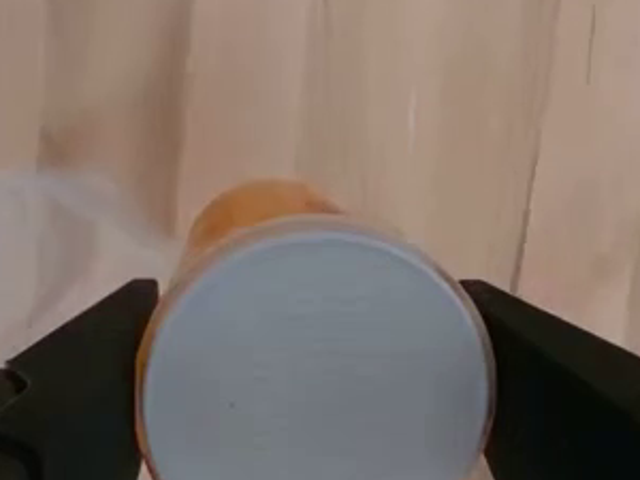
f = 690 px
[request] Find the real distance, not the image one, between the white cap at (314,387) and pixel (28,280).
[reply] 19.0 cm
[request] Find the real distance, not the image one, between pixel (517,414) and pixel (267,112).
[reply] 17.5 cm
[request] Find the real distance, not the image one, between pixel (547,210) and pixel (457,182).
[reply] 3.7 cm
